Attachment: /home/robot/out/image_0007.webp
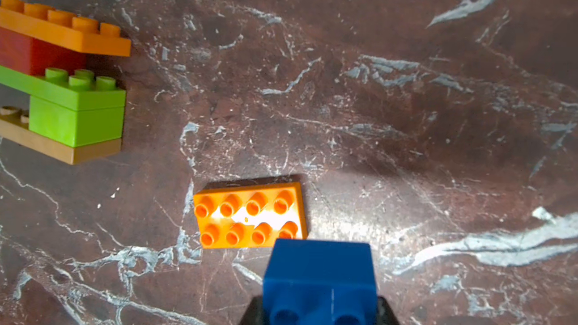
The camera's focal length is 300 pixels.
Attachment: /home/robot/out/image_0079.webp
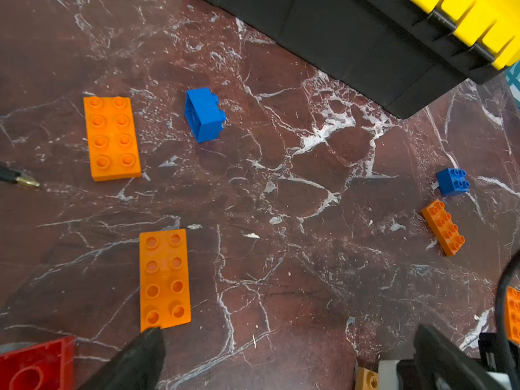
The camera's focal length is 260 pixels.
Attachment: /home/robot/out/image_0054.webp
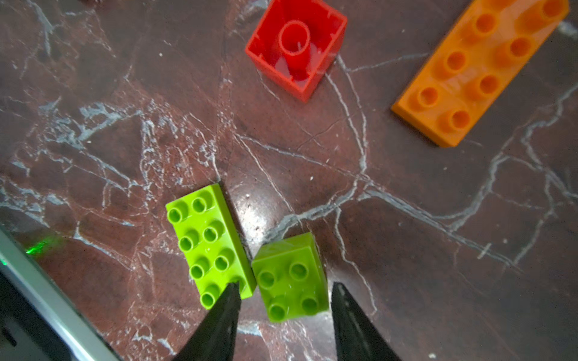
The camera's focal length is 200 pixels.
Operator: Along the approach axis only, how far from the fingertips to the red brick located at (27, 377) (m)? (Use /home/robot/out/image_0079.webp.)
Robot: 0.021
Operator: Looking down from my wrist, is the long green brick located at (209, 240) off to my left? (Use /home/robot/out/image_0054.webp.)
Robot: yes
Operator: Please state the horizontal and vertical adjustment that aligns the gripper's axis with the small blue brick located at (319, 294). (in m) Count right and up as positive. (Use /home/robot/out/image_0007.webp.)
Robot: (0.000, 0.015)
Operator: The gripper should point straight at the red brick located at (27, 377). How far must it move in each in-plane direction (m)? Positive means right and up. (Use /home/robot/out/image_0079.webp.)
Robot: (-0.143, -0.062)
